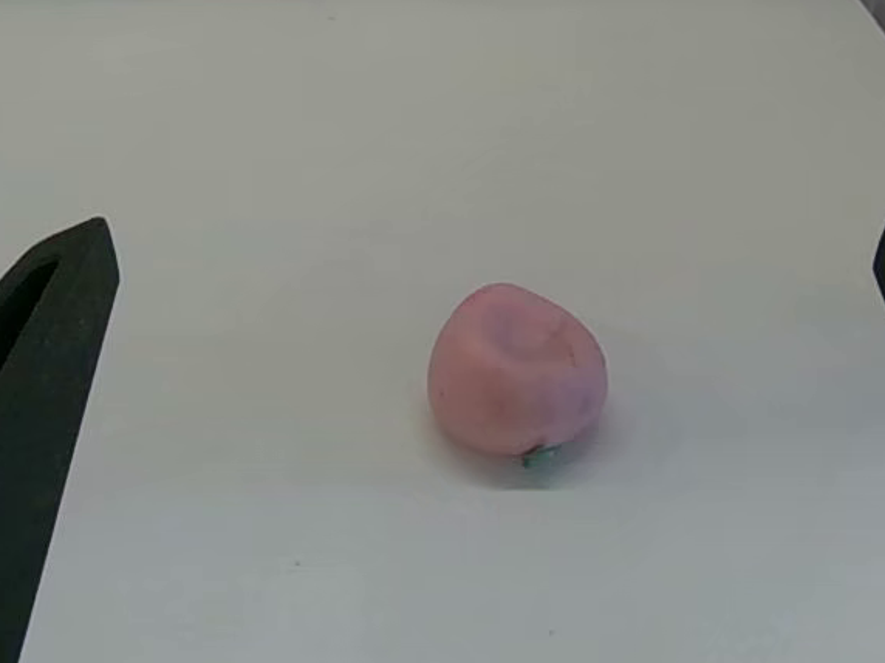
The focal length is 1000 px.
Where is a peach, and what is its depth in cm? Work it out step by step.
Position in the image: (514, 360)
Endpoints: (437, 338), (594, 417)
Apparent size = √((594 - 437)² + (417 - 338)²) = 176 px
Physical size ≈ 5.8 cm
Distance = focal length × physical size / apparent size = 1000 × 5.8 / 176 = 33.0 cm
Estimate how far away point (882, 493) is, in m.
0.33
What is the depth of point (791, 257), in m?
0.43
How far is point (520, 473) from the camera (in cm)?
34.2
